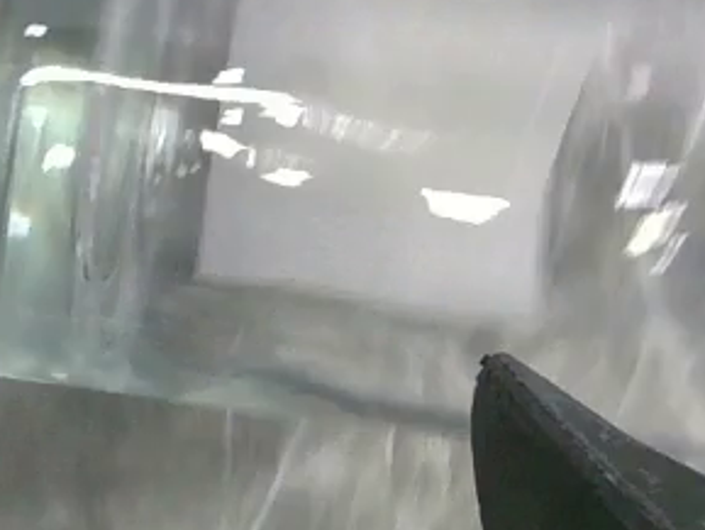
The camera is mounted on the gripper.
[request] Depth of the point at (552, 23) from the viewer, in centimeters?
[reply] Roughly 27.4 cm.
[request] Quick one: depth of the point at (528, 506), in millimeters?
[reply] The depth is 123 mm.
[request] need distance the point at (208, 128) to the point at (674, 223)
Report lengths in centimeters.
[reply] Roughly 14.2 cm in a straight line.
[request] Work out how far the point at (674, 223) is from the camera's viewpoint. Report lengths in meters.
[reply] Maybe 0.301 m.
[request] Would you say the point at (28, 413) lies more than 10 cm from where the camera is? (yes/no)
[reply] yes
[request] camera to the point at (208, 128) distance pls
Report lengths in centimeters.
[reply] Depth: 23.0 cm.
